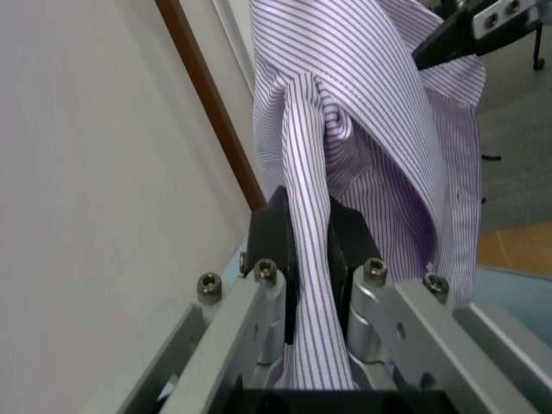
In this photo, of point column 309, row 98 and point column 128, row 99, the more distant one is point column 128, row 99.
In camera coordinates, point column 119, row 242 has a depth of 55.9 centimetres.
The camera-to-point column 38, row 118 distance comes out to 47.4 centimetres.
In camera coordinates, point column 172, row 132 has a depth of 71.5 centimetres.
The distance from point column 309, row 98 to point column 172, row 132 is 65.4 centimetres.
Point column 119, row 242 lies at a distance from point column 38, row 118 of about 20.9 centimetres.
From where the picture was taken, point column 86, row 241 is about 50.8 centimetres away.
